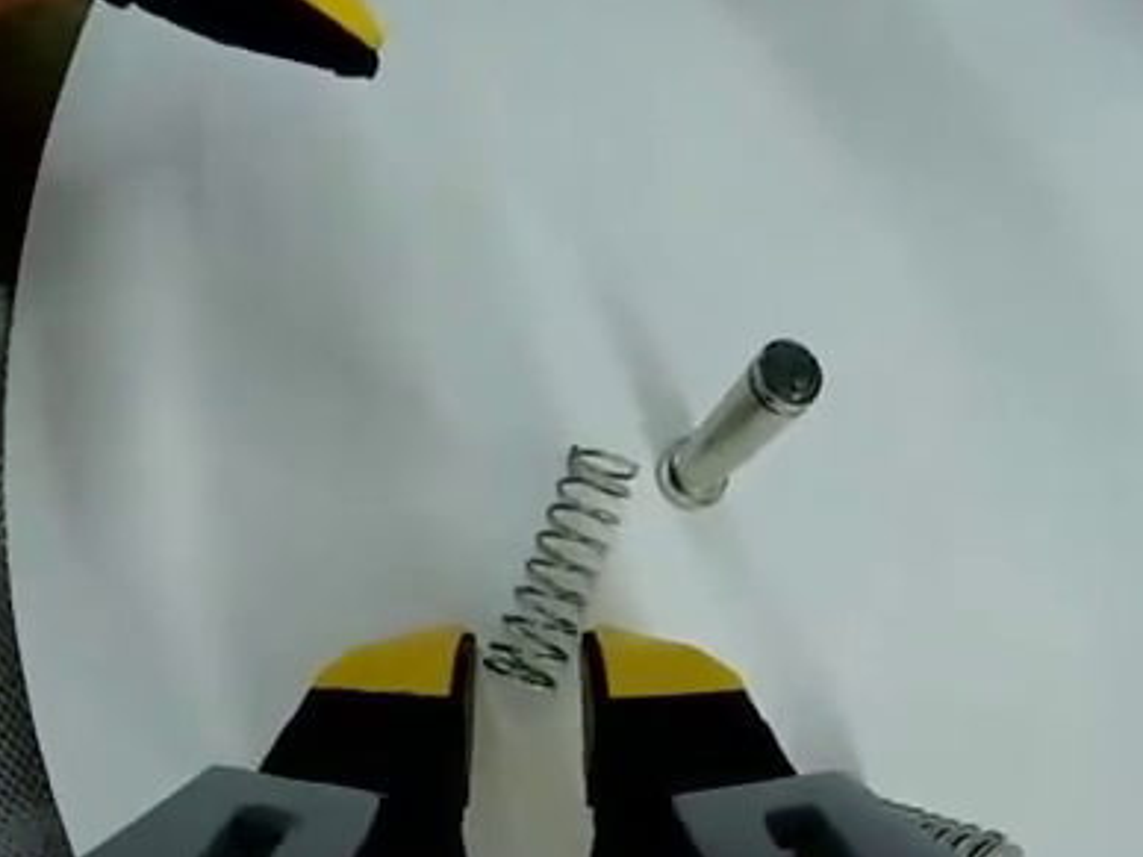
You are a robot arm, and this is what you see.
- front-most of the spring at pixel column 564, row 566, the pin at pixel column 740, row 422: the pin
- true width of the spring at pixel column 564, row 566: 0.016 metres
